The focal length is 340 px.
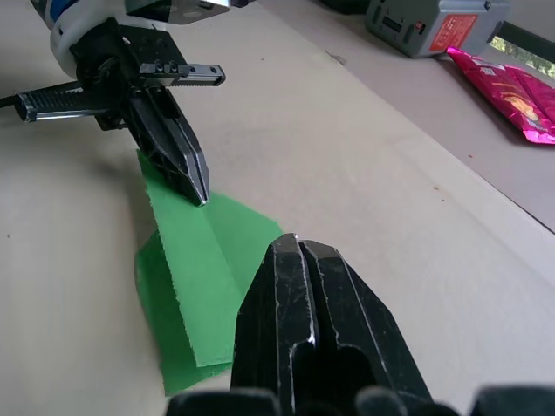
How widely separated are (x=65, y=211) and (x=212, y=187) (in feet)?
0.280

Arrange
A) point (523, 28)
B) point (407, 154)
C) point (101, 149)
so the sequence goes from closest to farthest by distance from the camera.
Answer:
point (101, 149) → point (407, 154) → point (523, 28)

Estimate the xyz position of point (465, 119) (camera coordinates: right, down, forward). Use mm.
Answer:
(197, -93, 355)

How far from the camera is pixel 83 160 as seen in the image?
0.734 feet

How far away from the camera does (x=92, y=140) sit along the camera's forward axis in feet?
0.780

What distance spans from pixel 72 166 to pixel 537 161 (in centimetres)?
39.6

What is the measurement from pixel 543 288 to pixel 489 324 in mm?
58

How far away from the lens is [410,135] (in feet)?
1.022

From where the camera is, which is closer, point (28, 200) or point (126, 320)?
point (126, 320)

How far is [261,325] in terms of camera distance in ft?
0.205

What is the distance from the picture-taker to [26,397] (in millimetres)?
133

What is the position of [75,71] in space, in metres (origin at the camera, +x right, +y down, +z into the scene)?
(-0.119, -0.080, 0.198)

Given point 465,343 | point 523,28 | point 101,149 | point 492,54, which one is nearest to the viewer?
point 465,343

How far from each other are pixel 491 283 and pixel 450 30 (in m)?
0.381

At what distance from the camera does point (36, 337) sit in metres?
0.148

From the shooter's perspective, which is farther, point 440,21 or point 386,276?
point 440,21

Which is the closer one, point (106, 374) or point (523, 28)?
point (106, 374)

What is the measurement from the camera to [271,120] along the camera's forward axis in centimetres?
28.7

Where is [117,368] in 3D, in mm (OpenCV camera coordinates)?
(-69, 69, 146)

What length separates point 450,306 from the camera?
19.0 cm

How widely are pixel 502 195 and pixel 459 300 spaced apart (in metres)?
0.127

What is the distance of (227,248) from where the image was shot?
188mm

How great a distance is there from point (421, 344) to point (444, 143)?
0.208 metres
